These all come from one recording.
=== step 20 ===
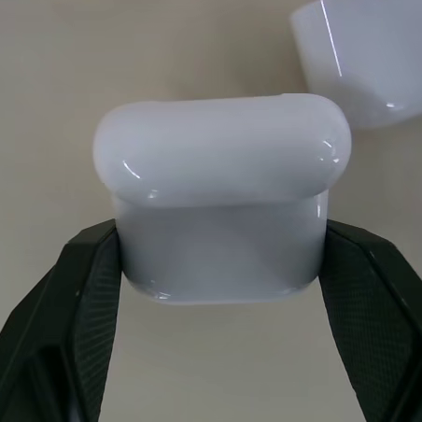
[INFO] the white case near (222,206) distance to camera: 8 centimeters
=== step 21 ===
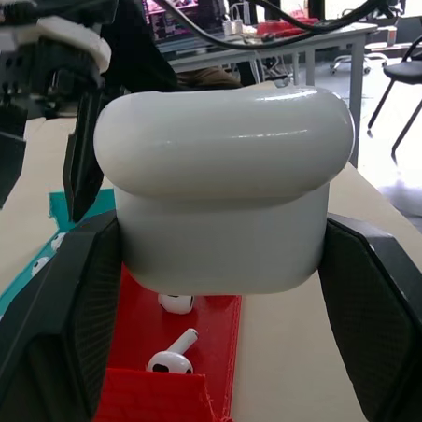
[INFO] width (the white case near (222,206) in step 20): 5 centimeters
